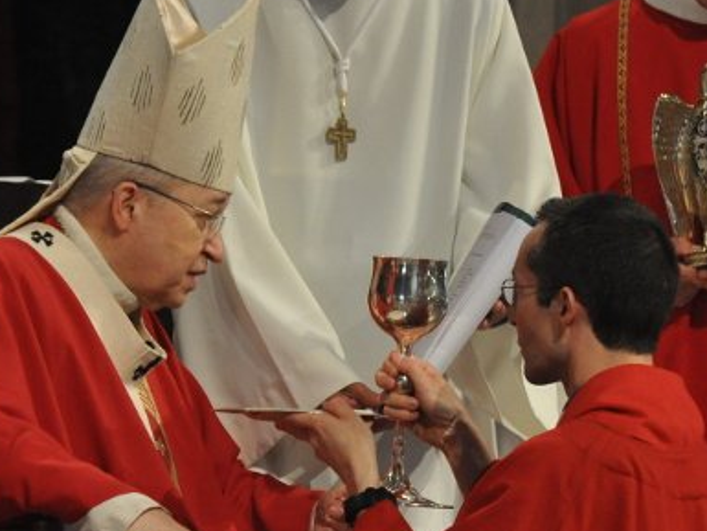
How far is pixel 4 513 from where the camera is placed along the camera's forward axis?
7.70 m

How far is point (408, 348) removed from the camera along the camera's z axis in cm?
826

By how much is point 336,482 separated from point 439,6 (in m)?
1.01

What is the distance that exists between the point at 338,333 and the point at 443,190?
1.17 feet

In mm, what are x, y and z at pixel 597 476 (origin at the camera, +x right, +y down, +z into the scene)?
(351, 304, 7249)

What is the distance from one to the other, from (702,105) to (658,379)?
6.11 feet

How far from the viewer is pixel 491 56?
31.6ft

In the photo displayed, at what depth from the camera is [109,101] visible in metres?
8.53

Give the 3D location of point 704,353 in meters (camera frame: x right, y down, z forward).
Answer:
(0.67, 0.17, 9.64)

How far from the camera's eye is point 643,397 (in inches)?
292

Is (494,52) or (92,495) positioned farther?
(494,52)

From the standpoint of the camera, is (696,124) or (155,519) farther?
(696,124)

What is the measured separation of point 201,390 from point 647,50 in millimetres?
1435

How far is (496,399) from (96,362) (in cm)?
135

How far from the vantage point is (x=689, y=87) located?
9878 mm

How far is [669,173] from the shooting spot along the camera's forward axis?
938 centimetres

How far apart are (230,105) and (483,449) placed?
2.55ft

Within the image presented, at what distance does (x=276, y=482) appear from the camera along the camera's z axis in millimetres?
8860

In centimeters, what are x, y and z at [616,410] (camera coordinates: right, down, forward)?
(38, 21, 739)

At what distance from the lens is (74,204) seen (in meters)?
8.53

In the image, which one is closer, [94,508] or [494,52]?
[94,508]
